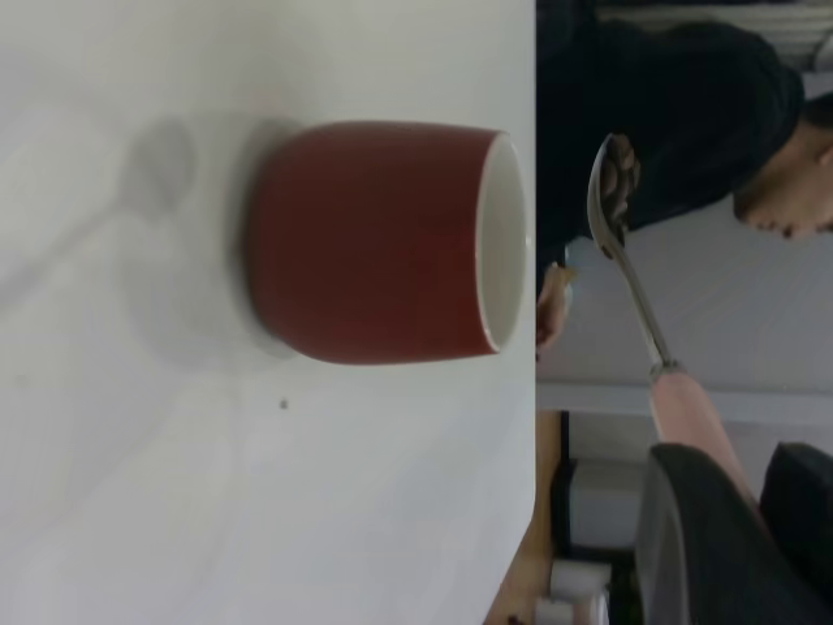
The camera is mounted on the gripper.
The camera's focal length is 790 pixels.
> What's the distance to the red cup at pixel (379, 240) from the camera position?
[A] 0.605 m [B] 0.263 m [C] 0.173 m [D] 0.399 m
[B]
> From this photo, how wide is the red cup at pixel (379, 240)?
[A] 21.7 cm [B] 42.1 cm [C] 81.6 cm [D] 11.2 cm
[D]
